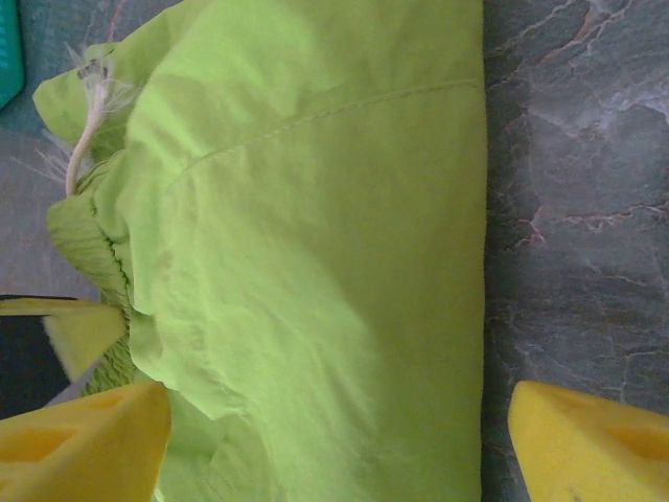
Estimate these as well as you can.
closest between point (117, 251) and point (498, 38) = point (498, 38)
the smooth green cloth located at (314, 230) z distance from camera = 104 mm
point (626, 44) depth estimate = 98 mm
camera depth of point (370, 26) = 96 mm
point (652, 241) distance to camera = 98 mm
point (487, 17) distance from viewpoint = 119 mm
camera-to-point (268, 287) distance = 114 mm
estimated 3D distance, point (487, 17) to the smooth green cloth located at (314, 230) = 82 mm
